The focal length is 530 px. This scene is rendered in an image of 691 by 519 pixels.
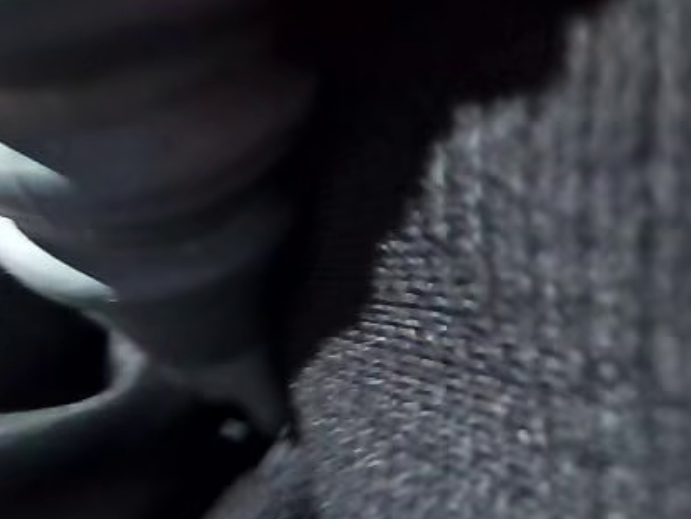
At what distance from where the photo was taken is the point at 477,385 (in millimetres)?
74

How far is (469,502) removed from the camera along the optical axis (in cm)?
6.2

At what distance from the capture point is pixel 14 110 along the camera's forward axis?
0.063 m

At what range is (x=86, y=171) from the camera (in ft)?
0.217

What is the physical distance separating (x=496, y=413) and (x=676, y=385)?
0.078ft

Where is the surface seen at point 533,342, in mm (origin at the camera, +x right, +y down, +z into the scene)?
(27, 12, 75)

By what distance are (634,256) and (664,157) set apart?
0.012 metres

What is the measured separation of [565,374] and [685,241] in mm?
22

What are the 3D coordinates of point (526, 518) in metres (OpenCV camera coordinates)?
(0.025, 0.035, 0.068)

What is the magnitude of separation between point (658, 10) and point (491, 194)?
2.7 centimetres

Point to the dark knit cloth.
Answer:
[580, 462]

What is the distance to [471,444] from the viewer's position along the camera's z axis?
0.070m

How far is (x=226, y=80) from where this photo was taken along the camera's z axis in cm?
6.6

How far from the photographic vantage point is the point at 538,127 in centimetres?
7.3

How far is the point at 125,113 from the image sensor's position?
0.064 metres
